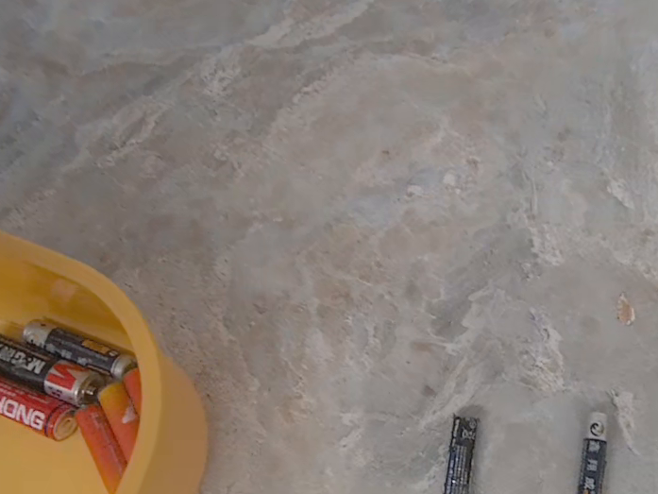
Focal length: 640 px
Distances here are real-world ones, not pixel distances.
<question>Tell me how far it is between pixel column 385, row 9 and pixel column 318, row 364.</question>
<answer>6.5 inches</answer>
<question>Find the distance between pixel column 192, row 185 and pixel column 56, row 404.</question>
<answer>4.0 inches</answer>
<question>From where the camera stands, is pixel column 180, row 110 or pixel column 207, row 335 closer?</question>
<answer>pixel column 207, row 335</answer>
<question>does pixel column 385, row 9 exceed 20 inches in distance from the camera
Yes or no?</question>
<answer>no</answer>
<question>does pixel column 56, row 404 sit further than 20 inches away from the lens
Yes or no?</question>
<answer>no</answer>
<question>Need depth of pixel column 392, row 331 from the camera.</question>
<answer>10.6 inches</answer>
